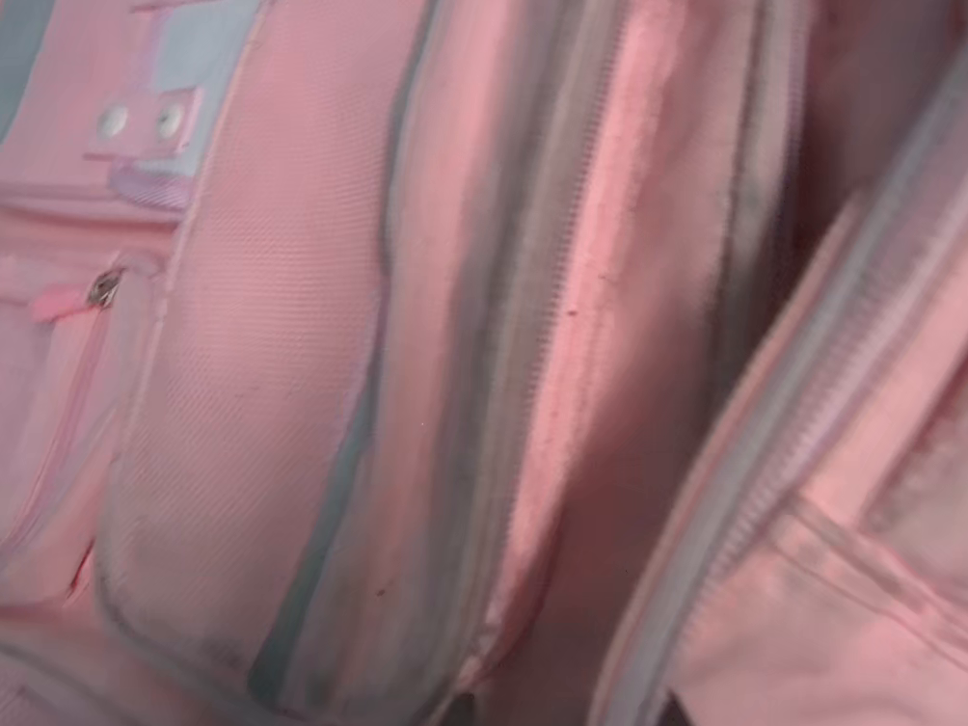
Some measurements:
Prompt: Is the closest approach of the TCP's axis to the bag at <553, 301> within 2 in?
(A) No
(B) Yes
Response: B

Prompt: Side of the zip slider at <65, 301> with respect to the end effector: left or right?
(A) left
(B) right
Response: A

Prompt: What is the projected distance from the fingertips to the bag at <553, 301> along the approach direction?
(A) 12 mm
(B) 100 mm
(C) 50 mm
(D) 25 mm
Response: C

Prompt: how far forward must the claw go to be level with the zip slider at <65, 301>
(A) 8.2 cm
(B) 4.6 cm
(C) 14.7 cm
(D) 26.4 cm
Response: C

